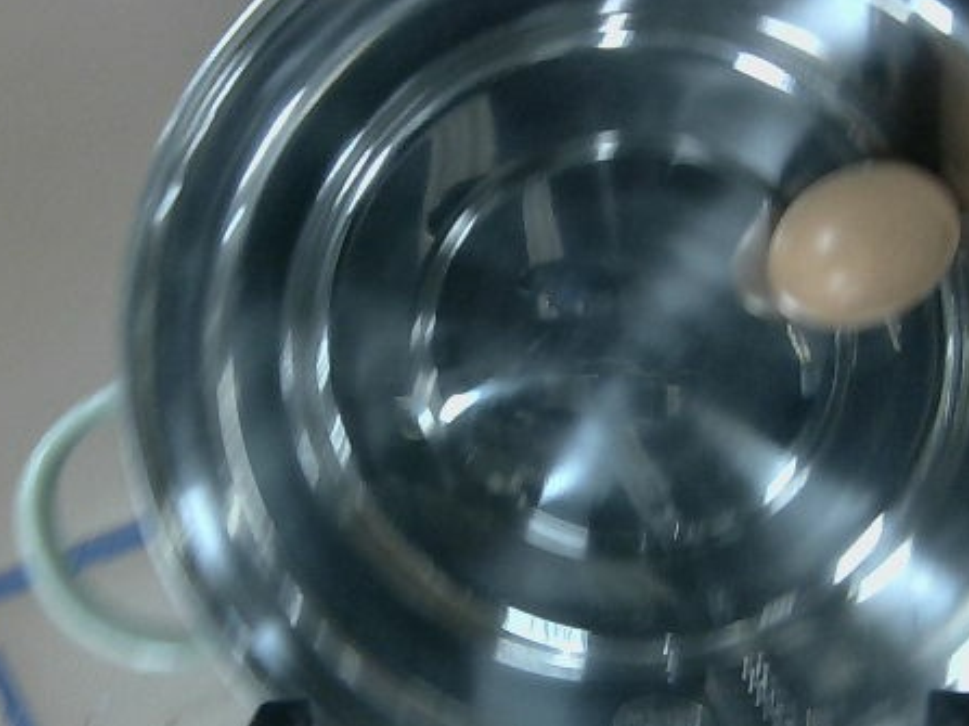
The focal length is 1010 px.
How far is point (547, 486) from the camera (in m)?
0.309
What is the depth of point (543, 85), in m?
0.283
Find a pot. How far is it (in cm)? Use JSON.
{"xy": [618, 560], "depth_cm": 30.8}
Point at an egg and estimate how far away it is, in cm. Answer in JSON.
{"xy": [863, 241], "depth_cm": 27.1}
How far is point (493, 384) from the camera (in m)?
0.305
